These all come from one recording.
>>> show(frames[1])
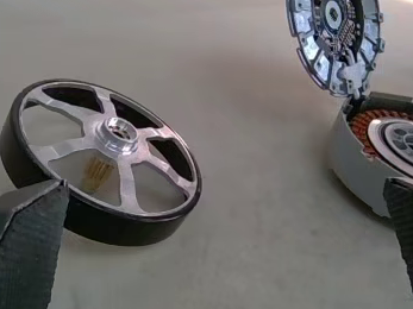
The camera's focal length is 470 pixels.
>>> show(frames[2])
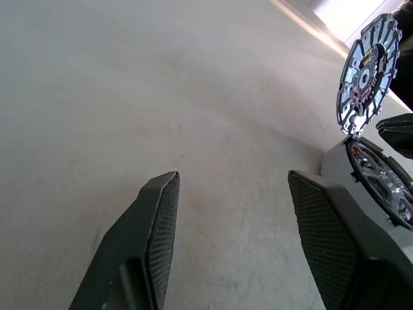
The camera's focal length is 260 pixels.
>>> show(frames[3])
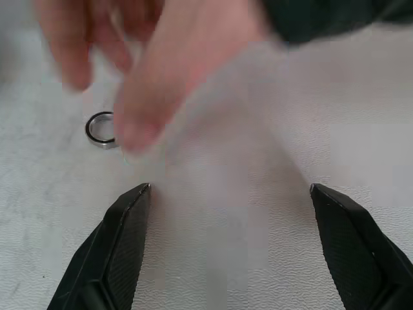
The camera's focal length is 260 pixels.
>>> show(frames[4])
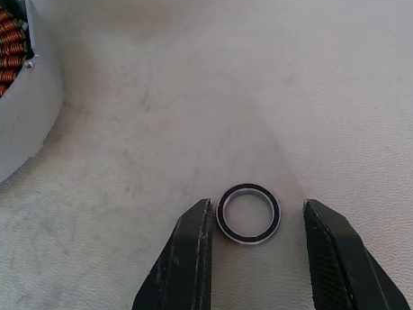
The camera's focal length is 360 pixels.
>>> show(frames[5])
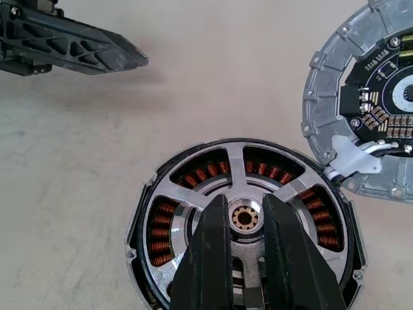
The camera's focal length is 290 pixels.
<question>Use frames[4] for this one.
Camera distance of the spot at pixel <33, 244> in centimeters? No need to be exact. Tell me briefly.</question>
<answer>Roughly 10 cm from the viewpoint.</answer>
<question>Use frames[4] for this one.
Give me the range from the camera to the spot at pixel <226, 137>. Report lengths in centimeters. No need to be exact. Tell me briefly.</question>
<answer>About 12 cm.</answer>
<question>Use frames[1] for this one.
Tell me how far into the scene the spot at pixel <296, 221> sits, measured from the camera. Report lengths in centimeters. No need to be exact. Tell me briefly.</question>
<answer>Roughly 22 cm from the viewpoint.</answer>
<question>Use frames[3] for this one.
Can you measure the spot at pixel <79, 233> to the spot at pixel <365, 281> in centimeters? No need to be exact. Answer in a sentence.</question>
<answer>The distance is about 10 cm.</answer>
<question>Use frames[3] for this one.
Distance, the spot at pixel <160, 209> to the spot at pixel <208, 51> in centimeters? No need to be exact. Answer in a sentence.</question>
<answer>I get 7 cm.</answer>
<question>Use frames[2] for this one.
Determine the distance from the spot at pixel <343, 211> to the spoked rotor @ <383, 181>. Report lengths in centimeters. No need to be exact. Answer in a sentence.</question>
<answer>The distance is about 16 cm.</answer>
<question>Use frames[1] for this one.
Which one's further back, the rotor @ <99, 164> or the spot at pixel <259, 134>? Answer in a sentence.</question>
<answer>I think the spot at pixel <259, 134>.</answer>
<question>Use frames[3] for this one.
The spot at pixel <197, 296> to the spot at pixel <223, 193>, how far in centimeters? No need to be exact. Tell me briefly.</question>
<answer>4 cm or so.</answer>
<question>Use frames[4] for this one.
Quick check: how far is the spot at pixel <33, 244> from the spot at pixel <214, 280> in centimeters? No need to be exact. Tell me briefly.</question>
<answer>~5 cm</answer>
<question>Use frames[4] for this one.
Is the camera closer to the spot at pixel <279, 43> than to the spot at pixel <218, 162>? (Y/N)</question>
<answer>N</answer>
